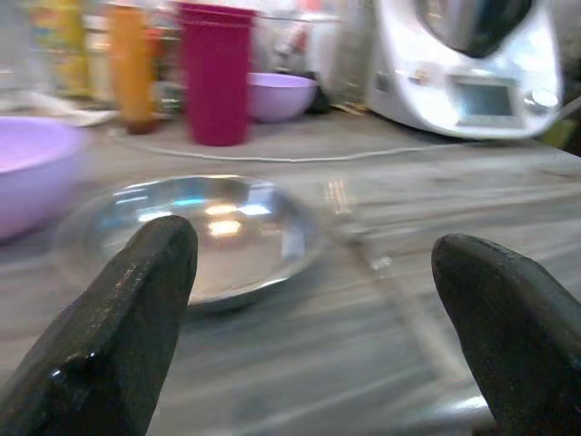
Find which of the steel dish at 238,250 and the blurred fork at 339,196 lies farther from the camera.

blurred fork

Checking: how far is the blurred fork at 339,196 from the steel dish at 238,250? Use centimetres.

14

Estimate the distance between the camera and pixel 212,17. Use centimetres.

40

Which sits closer to the camera, pixel 188,421 or pixel 219,165, in this frame?

pixel 188,421

Pixel 219,165 to pixel 195,26, how far? Use centimetres.

15

How much further away from here is pixel 89,52 than pixel 195,26? Use centimetres.

19

